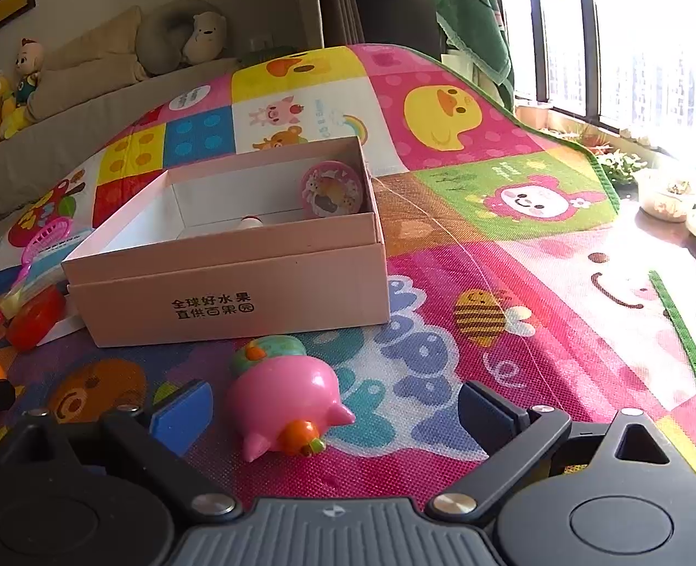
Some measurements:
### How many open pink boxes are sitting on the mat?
One

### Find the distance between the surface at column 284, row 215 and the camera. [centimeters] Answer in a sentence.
That's 38.1 cm.

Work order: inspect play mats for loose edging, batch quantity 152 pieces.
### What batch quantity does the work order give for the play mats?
The work order gives a batch quantity of 152 pieces.

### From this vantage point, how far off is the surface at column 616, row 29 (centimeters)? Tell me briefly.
168.5 cm or so.

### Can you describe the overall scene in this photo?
A gripper reaches over a colourful patchwork mat printed with cartoon animals, with a shiny pink toy between its jaws. Behind the toy is an open pink box with a few items inside. A sofa with cushions and soft toys is in the background, and bright windows are on the right.

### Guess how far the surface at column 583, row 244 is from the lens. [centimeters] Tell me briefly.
29.3 cm from the camera.

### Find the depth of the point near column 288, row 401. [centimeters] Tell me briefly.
Roughly 15.0 cm from the viewpoint.

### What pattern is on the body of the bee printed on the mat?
Dark and yellow stripes

